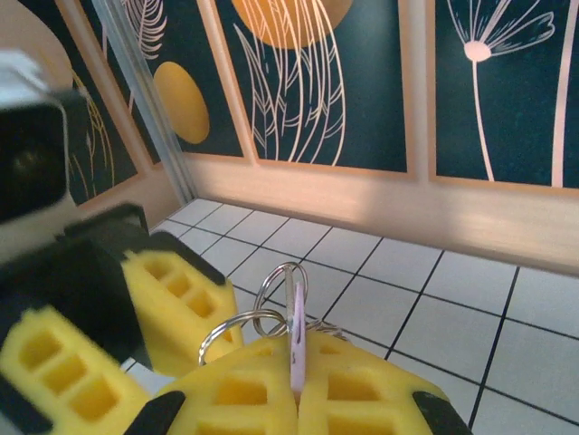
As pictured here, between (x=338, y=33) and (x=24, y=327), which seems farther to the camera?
(x=338, y=33)

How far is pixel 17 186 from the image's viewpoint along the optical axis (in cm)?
11.6

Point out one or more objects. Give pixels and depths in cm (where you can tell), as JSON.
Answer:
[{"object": "keyring", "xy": [282, 268]}, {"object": "key", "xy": [297, 330], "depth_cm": 7.4}]

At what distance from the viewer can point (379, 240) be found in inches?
23.68

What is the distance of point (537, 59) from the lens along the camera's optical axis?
378 millimetres

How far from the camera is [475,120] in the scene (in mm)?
447

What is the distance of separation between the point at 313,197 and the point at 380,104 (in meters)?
0.232

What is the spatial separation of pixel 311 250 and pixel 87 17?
0.632 meters

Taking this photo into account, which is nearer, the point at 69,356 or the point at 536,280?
the point at 69,356

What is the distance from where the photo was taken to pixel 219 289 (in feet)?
0.451

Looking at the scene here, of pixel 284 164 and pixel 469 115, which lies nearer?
pixel 469 115

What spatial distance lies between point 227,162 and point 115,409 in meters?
0.724

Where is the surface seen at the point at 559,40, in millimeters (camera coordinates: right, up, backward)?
(275, 183, -360)

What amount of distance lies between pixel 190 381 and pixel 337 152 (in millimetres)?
561

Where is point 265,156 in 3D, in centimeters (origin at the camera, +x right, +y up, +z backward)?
(-4.7, 12.8, -70.9)

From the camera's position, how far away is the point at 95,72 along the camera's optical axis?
2.381 feet

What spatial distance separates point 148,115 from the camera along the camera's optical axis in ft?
2.674

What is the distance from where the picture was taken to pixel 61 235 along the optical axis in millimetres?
146
